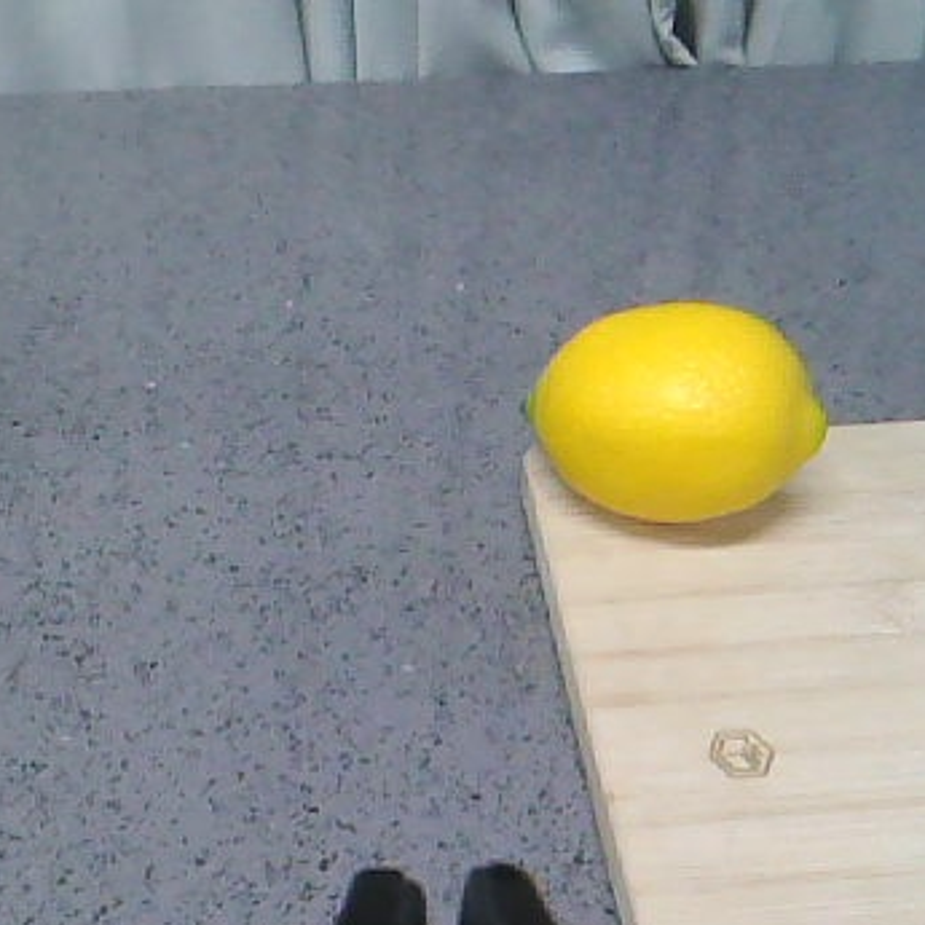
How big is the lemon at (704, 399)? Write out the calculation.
Actual size ≈ 7.8 cm
Opposite edges: (554, 463), (799, 360)
Size in pixels = √((799 − 554)² + (463 − 360)²) = 266 px
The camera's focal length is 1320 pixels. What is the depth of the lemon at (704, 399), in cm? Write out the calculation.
Depth = focal length × actual size / size in pixels = 1320 × 7.8 / 266 = 38.7 cm
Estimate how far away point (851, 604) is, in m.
0.402
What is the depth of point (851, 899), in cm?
33.0
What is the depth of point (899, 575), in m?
0.412
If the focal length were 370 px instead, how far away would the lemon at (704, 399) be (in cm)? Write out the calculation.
Depth = focal length × actual size / size in pixels = 370 × 7.8 / 266 = 10.8 cm
